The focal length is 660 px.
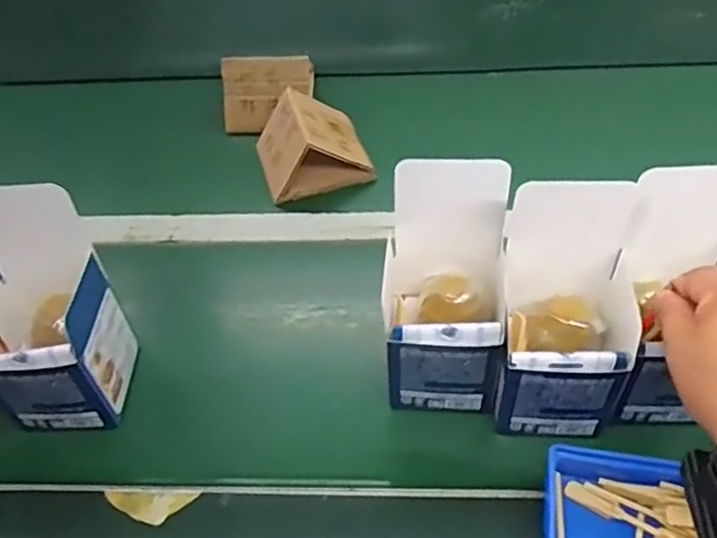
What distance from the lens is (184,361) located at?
661mm

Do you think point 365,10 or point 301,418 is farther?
point 365,10

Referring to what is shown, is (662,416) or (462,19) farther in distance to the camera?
(462,19)

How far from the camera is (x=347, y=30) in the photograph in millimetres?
1070

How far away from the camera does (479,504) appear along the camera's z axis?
0.466 m

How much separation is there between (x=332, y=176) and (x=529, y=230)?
0.964 ft

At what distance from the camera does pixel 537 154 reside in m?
0.796

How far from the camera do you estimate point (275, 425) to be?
0.704m

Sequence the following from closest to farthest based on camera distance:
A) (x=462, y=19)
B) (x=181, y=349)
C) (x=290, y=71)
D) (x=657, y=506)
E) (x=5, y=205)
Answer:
1. (x=657, y=506)
2. (x=5, y=205)
3. (x=181, y=349)
4. (x=290, y=71)
5. (x=462, y=19)

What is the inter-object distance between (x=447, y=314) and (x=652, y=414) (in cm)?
17.4

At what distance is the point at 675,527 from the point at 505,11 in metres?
0.737

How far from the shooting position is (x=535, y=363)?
44.5cm

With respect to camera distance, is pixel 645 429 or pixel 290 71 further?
pixel 290 71

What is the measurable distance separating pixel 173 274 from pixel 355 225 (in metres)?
0.188

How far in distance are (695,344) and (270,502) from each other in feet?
0.988

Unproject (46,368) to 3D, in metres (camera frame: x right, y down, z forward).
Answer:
(-0.220, 0.070, 0.463)

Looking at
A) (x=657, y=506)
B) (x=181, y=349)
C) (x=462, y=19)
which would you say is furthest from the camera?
(x=462, y=19)

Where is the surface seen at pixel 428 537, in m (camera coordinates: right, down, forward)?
(0.048, 0.185, 0.455)

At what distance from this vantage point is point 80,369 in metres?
0.475

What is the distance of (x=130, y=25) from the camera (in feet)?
4.093

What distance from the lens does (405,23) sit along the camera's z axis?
1066 millimetres

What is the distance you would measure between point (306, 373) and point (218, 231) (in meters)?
0.180

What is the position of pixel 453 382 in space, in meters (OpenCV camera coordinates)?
(0.071, 0.085, 0.493)
